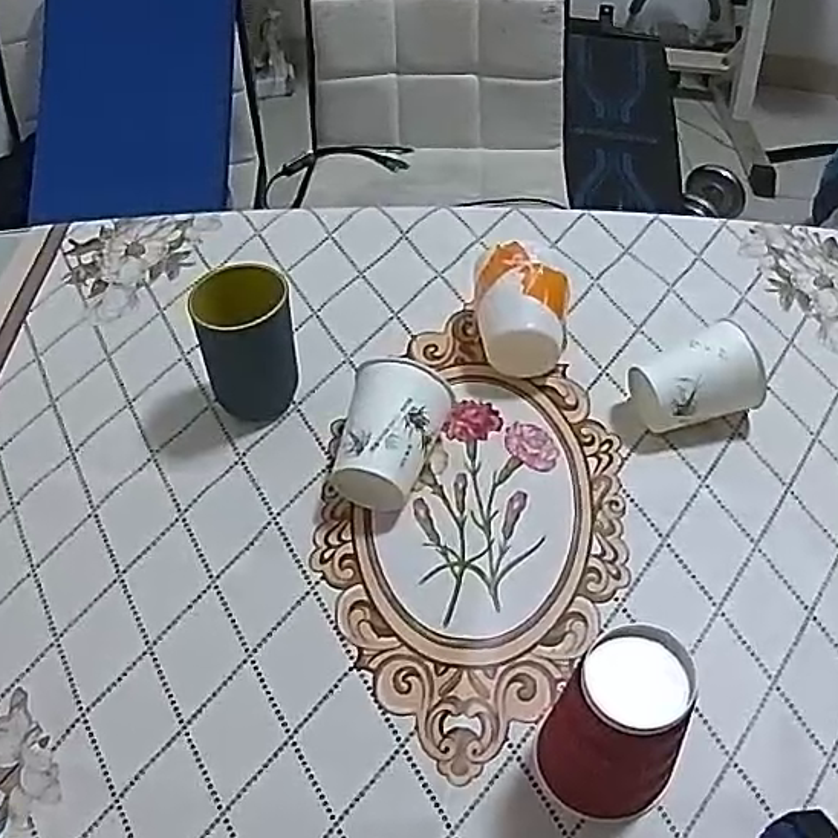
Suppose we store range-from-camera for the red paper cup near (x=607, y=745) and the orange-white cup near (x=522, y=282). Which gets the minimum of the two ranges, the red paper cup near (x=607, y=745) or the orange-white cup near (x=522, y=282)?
The red paper cup
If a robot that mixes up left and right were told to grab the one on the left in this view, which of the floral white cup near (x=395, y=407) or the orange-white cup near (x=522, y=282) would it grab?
The orange-white cup
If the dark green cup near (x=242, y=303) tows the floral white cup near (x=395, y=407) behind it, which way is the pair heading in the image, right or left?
Left
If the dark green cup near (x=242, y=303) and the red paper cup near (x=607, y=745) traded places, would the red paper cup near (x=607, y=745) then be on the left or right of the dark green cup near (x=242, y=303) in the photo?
Left
